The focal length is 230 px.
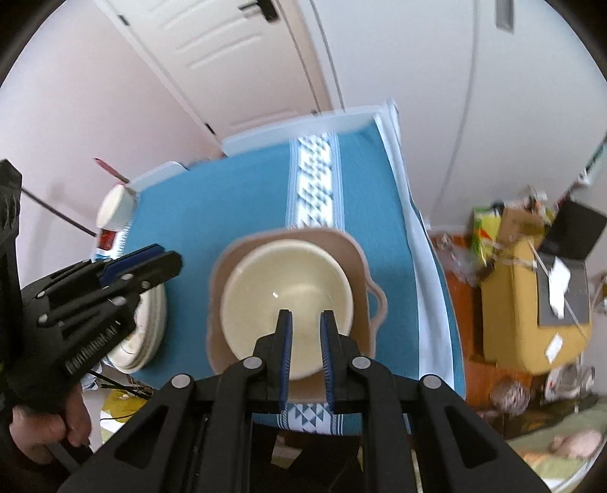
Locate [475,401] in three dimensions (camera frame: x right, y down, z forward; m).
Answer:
(0.763, 0.641, 0.675)

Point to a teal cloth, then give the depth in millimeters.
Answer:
(235, 197), 371 millimeters

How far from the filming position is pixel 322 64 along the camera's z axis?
375 millimetres

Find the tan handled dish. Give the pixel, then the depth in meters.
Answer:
(357, 262), 0.212 meters

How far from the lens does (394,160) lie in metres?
0.268

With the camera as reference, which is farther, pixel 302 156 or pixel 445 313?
pixel 302 156

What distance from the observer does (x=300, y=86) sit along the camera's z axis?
1182 millimetres

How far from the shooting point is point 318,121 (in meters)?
0.341

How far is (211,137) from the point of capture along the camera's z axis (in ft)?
5.146

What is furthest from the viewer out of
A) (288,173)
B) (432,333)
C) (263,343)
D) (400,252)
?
(288,173)

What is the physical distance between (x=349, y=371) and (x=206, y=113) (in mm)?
1833

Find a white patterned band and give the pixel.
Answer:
(315,190)

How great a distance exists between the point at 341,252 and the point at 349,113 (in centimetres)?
24.9

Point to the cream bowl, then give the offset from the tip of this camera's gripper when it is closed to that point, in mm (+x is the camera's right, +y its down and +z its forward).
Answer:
(281, 281), offset (-25, -11, 121)

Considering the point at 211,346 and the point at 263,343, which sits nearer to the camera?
the point at 263,343

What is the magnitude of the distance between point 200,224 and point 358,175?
0.273 meters

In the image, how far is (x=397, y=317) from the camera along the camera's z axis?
0.792 ft

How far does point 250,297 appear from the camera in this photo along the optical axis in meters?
0.239

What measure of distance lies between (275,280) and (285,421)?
6.82 inches

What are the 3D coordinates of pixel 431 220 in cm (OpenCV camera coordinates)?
(57.9, -16.9, 93.7)

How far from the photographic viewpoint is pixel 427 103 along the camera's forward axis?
426 mm
